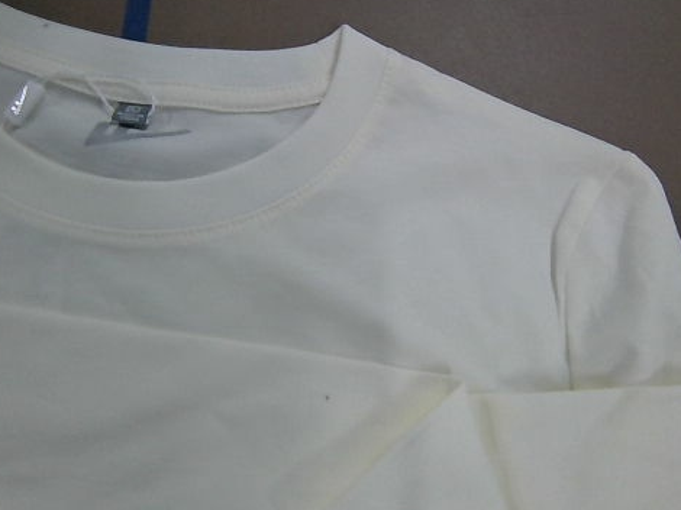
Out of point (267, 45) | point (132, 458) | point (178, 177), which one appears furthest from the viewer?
point (267, 45)

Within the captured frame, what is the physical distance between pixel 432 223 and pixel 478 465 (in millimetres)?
99

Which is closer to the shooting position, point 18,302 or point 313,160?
point 18,302

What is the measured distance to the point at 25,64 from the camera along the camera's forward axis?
28.1 centimetres

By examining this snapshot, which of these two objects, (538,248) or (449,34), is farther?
(449,34)

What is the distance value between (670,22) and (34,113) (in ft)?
0.969

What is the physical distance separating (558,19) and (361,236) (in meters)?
0.148

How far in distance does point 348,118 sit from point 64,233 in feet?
0.406

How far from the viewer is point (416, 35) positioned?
1.000 ft

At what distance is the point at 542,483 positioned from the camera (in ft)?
0.847

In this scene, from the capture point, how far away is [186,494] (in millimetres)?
244

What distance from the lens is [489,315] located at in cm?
27.4

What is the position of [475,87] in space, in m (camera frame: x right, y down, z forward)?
(0.062, -0.076, 0.301)

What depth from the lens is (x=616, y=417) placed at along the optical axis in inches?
10.54

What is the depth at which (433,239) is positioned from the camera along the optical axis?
11.01 inches

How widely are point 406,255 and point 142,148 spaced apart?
0.382 ft

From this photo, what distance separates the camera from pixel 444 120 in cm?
29.5

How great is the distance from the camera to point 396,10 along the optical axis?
30.7 cm

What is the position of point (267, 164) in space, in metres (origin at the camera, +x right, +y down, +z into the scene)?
(-0.030, -0.038, 0.281)

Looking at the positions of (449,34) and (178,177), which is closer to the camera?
(178,177)

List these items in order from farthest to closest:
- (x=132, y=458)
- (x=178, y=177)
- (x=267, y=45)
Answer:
(x=267, y=45), (x=178, y=177), (x=132, y=458)

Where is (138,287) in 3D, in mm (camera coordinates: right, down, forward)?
(-78, 12, 262)
